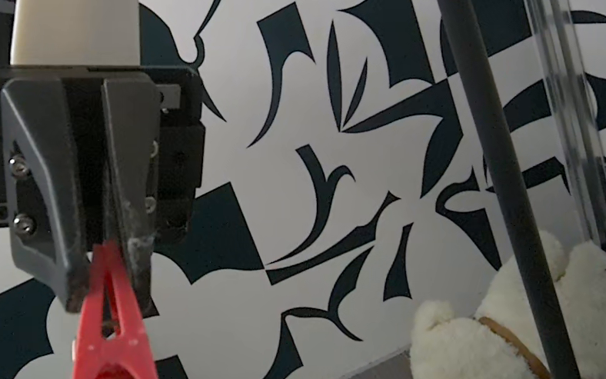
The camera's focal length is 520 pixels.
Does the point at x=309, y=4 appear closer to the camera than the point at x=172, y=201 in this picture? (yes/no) no
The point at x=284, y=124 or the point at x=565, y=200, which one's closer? point at x=284, y=124
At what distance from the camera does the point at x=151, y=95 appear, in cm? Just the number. 17.4
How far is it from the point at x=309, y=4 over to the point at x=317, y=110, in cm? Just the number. 13.2
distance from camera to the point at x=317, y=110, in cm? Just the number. 71.7
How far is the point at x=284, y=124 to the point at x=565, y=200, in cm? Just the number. 42.8
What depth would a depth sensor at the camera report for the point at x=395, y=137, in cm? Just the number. 76.1
